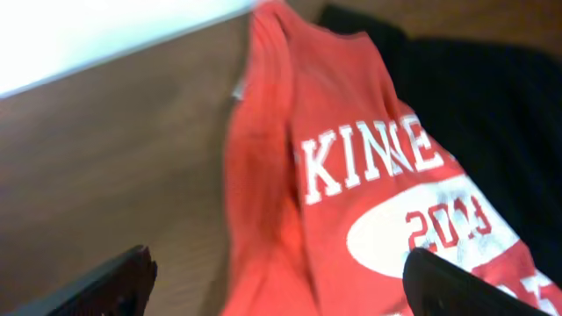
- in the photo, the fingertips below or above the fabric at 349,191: below
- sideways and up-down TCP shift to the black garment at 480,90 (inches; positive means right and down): (+6.2, -1.0)
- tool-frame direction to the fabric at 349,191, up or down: down
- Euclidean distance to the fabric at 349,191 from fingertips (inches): 3.8
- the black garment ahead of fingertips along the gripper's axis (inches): 6.0
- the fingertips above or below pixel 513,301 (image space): above
